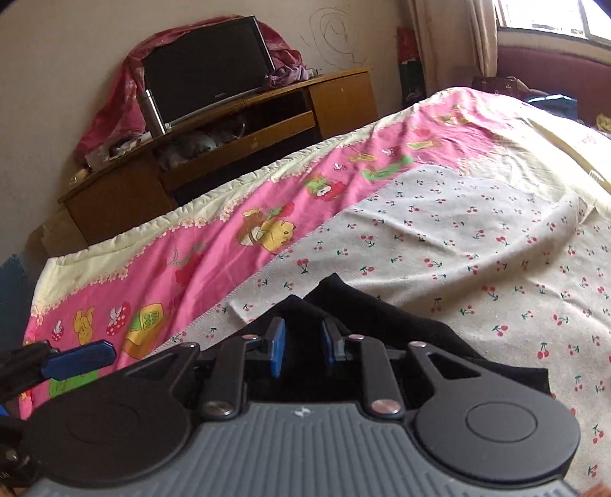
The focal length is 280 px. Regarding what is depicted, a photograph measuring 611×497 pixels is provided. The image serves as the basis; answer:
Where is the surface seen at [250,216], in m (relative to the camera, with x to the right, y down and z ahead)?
(-0.082, -0.064, 0.451)

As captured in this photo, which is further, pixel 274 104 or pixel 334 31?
pixel 334 31

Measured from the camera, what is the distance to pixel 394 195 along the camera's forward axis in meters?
0.37

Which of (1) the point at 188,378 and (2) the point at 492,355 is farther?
(2) the point at 492,355

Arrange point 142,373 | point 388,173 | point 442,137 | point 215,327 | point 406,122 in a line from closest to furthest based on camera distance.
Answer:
1. point 142,373
2. point 215,327
3. point 388,173
4. point 442,137
5. point 406,122

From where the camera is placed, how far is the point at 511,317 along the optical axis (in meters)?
0.19

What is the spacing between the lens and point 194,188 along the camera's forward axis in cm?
94.8

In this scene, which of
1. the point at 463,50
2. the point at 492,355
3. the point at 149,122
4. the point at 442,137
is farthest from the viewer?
the point at 463,50

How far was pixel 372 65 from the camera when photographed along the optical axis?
163.9 centimetres

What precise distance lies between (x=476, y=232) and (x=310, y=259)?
18.9cm

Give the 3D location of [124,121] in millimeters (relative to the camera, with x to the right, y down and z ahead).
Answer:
(-701, -537, 877)

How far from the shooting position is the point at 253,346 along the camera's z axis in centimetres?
9.5

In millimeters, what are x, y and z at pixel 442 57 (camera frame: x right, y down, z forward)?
(972, -1363, 1413)

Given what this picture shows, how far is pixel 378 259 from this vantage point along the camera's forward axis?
0.29 m

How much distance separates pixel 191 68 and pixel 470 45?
168.3 cm

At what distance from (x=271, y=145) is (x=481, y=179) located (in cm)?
80.4

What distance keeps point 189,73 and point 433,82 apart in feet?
5.29

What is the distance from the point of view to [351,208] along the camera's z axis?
0.36 meters

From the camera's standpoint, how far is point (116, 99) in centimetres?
90.1

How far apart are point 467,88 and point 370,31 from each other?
1.16 meters

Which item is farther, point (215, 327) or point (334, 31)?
point (334, 31)

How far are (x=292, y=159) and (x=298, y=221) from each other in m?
0.33

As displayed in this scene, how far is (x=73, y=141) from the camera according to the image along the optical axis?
916 mm
